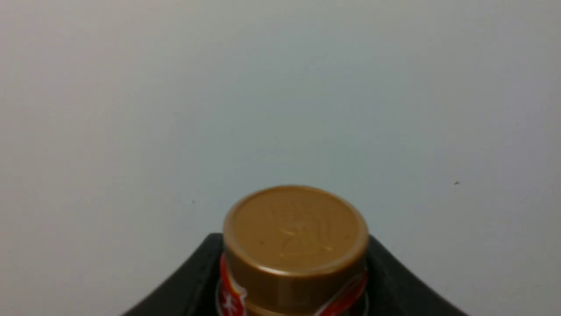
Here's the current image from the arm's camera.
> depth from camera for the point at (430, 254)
approx. 17.0 in
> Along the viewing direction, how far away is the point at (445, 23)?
approx. 14.2 in
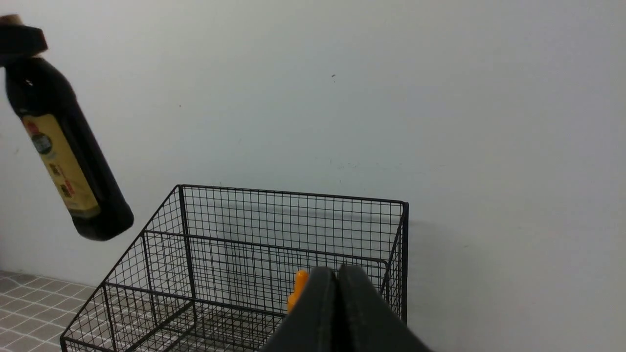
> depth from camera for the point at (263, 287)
approx. 29.7 in
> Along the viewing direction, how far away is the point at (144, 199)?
approx. 32.5 in
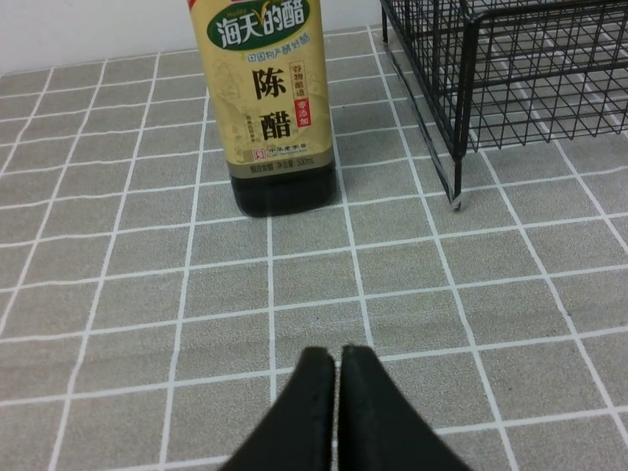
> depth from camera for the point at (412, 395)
approx. 10.4 in
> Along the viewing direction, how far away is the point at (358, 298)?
approx. 12.2 in
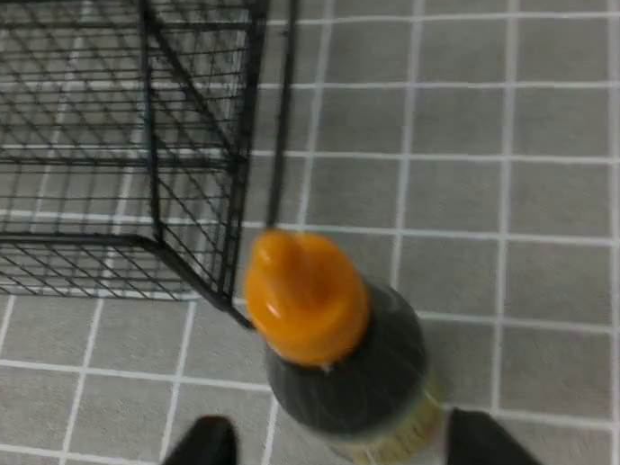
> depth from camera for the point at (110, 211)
approx. 17.2 in
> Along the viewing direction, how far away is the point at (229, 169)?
approx. 16.5 in
